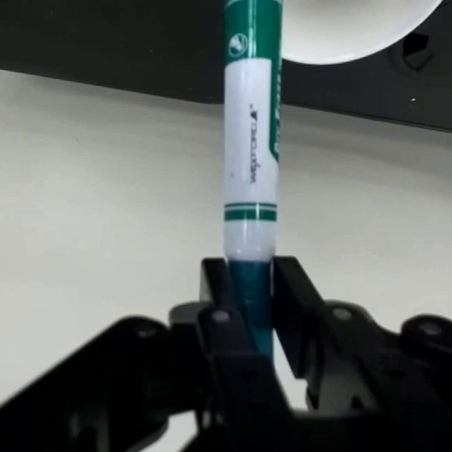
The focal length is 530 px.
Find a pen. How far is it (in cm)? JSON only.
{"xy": [251, 251], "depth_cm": 16.8}
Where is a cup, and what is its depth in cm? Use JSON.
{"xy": [351, 11], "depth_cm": 24.8}
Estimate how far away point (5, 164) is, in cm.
48.1
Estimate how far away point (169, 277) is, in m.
0.44
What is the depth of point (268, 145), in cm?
16.8
